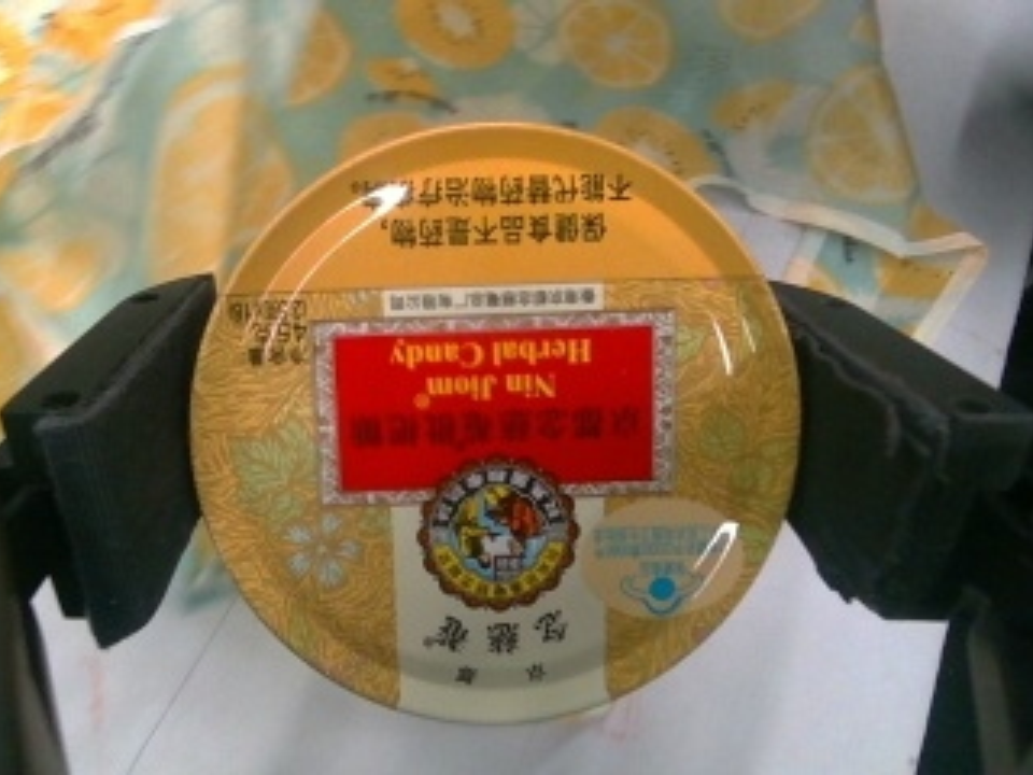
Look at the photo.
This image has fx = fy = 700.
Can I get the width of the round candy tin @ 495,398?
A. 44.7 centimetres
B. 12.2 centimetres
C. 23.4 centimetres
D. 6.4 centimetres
D. 6.4 centimetres
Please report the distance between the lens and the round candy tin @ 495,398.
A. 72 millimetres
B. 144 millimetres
A. 72 millimetres
